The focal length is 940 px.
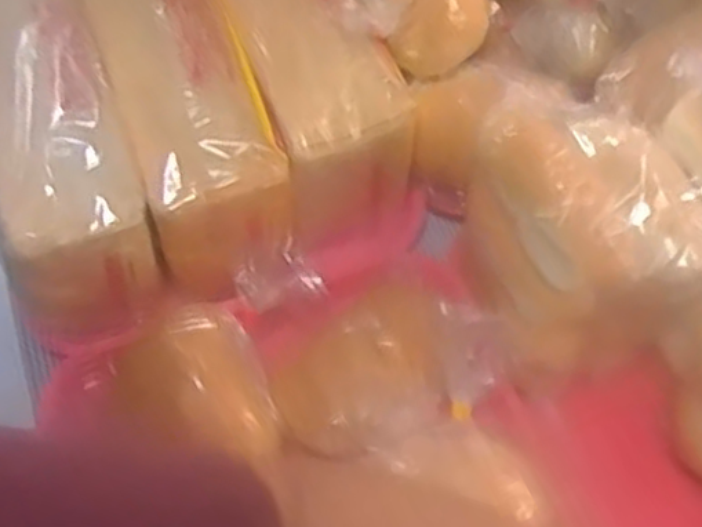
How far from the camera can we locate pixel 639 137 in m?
0.563

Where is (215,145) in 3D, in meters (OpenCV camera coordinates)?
(-0.087, -0.076, 0.625)

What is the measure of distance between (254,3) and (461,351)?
0.305 metres

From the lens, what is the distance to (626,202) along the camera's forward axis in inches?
20.65

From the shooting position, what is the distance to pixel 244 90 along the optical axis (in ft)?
2.073

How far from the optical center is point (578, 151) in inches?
21.55

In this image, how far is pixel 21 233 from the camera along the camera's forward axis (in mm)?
578

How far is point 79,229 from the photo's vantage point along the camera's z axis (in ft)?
1.946

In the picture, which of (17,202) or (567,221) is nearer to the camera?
(567,221)

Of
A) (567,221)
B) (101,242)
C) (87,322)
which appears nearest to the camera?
(567,221)

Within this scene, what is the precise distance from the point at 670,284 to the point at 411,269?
20.5 centimetres

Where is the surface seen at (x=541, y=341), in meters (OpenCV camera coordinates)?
(0.123, 0.050, 0.606)

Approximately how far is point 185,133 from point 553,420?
0.332 meters

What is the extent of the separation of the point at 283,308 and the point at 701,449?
0.297 meters

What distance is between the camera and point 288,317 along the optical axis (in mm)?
673

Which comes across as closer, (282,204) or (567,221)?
(567,221)

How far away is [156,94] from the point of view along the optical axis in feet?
2.166

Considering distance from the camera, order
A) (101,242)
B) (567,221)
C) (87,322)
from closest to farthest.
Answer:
1. (567,221)
2. (101,242)
3. (87,322)

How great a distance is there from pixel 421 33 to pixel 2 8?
0.989 feet

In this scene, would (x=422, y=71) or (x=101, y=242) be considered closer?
(x=101, y=242)

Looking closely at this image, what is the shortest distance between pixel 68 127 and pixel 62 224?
0.075 m

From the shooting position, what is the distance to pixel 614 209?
1.728ft

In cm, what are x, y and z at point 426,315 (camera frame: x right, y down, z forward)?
(5.0, 3.4, 61.4)
